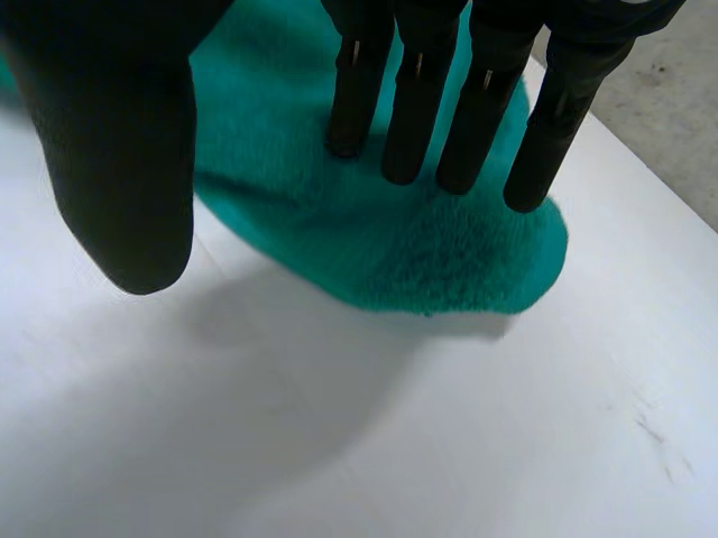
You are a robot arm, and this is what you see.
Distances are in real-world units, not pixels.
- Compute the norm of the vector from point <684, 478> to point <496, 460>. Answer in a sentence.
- My estimate is 11.8 cm.
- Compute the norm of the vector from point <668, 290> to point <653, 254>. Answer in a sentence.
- My estimate is 4.1 cm.
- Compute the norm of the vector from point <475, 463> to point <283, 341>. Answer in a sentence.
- My estimate is 8.6 cm.
